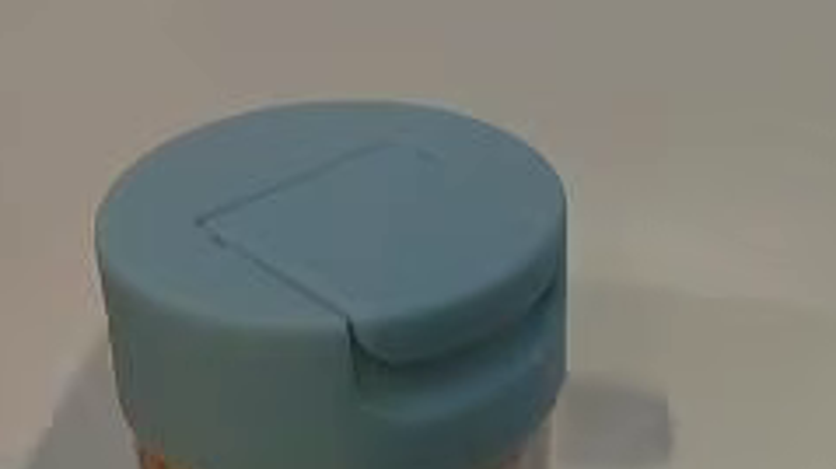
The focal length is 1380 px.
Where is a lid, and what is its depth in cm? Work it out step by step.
Pixel: (337, 271)
Edges: (106, 302), (561, 302)
Size in pixels = 561 − 106 = 455 px
Actual size ≈ 4.2 cm
Depth = focal length × actual size ÷ size in pixels = 1380 × 4.2 ÷ 455 = 12.7 cm
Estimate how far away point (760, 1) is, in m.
0.351
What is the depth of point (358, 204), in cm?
13.1
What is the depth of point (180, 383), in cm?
12.1
